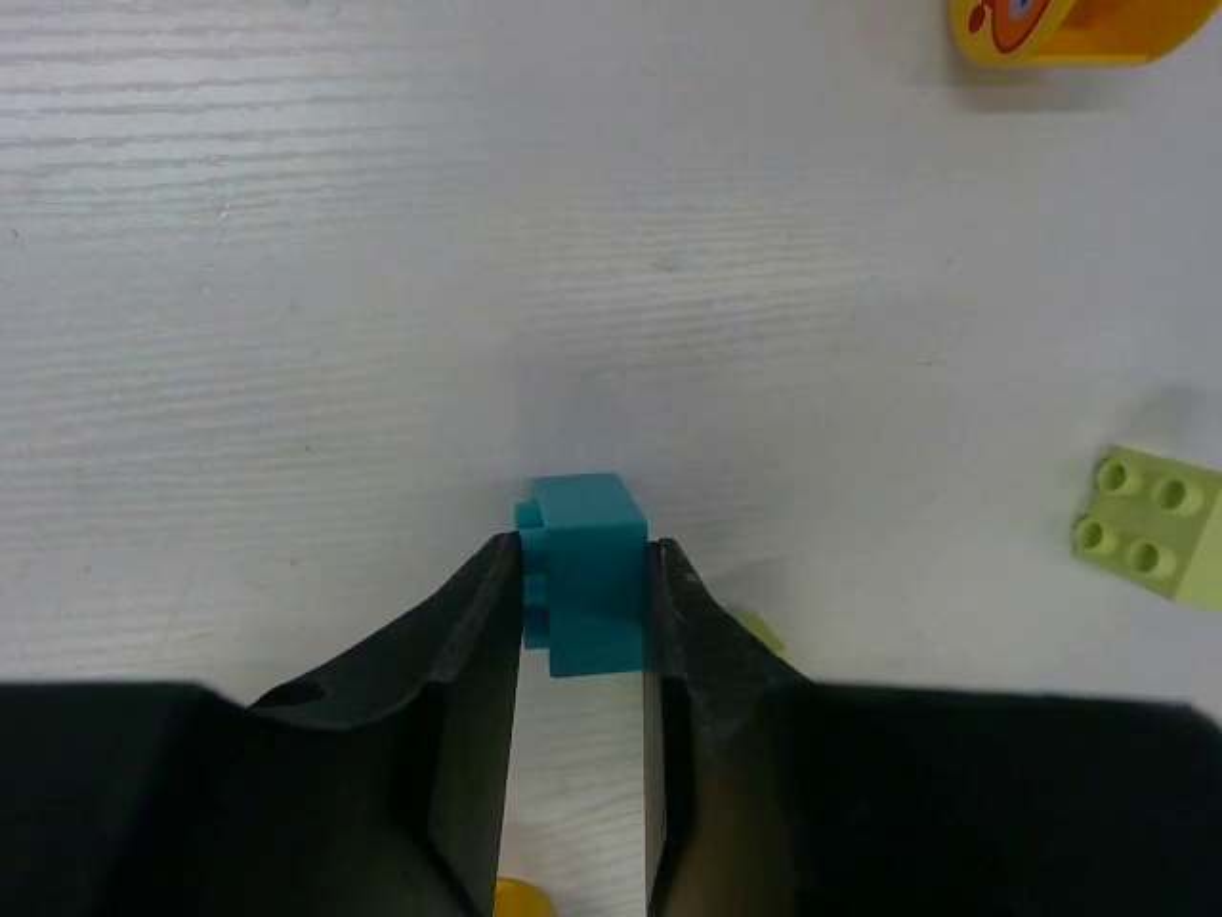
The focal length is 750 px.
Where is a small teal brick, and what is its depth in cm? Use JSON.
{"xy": [583, 530], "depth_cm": 13.8}
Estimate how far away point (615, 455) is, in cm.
16.4
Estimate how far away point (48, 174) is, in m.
0.130
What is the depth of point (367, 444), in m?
0.153
